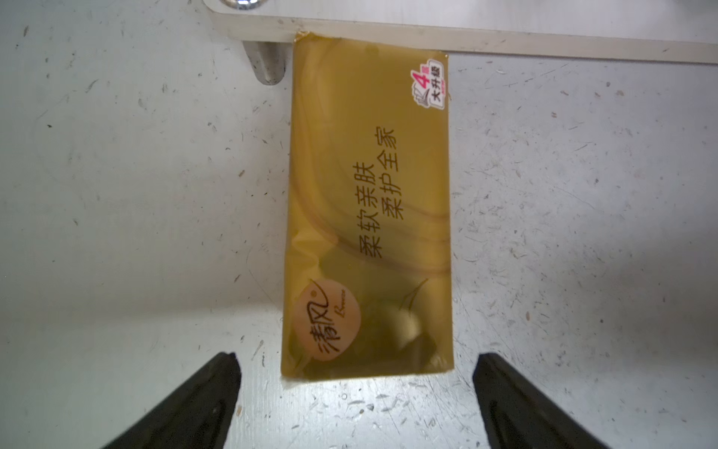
> Give the depth of pixel (513,409) relative to the camera.
0.075 metres
> Which one is closer to the lens, pixel (499,310) or pixel (407,14), in this image?
pixel (407,14)
> How far into the scene is pixel (454,162), counting from the camera?
0.205 metres
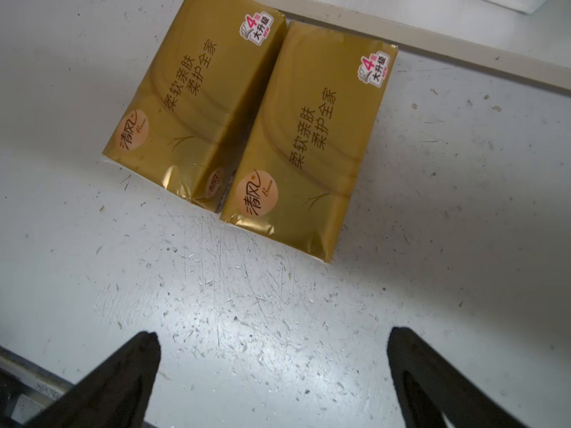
> Give the depth of pixel (350,280) relative to the camera.
0.231 metres
> Which one is closer to the lens, pixel (173,291) or pixel (222,116), in this image?
pixel (222,116)
> How far into the scene is pixel (362,49), counting from the camera?
0.174 metres
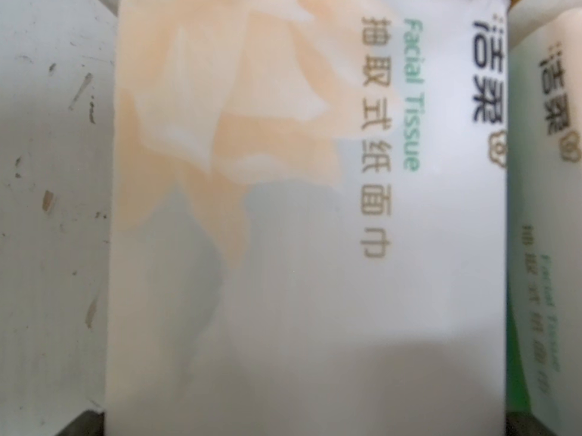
> Give the depth of pixel (466,180) relative to the camera.
0.085 metres
> Which one is closer to the lens, pixel (296,116) or pixel (57,325), in this image?
pixel (296,116)
> How far into the scene is pixel (105,105), counting from the camera?
0.139 metres
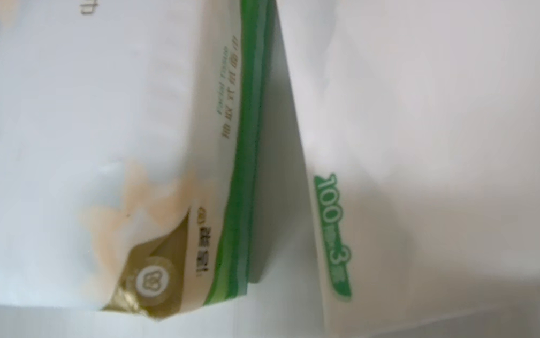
> Give the depth of pixel (498,22) relative to the camera.
0.074 metres
> Which one is closer to the lens, pixel (497,109) or pixel (50,75), in this image?
pixel (497,109)
> How far into the scene is pixel (2,332), counting from the camera?
0.187 metres
